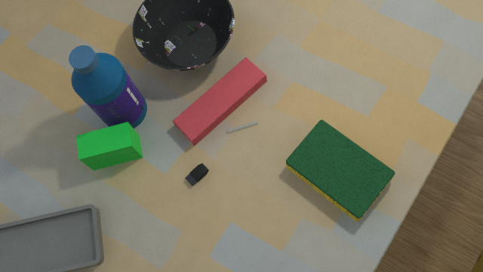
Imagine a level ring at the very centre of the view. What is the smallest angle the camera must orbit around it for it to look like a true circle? ~22°
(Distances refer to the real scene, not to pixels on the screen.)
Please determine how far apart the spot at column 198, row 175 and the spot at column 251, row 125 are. ~9.8 cm
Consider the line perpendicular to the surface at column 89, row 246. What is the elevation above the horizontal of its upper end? ~90°
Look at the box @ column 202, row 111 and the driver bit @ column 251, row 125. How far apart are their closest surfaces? ~1.5 cm
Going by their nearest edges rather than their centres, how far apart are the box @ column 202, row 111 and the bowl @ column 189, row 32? ~2.6 cm
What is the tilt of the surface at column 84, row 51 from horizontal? ~0°
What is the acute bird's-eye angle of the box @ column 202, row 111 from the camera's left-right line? ~43°
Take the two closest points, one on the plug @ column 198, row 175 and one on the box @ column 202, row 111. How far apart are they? ~2.8 cm
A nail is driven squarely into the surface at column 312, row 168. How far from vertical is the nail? ~0°
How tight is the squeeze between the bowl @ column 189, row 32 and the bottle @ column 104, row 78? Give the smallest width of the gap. ~3.3 cm
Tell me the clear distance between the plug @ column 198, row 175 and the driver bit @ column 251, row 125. ~5.4 cm
